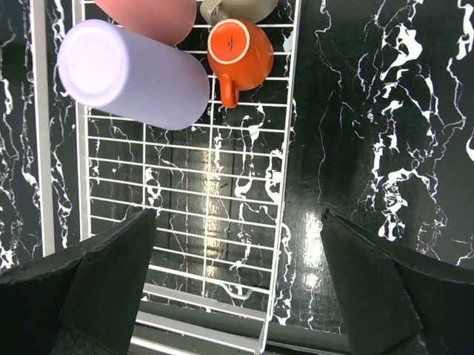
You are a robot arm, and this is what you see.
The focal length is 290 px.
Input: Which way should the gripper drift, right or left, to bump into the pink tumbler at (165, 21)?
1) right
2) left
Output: 2
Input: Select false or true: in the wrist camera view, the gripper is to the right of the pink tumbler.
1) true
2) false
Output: 1
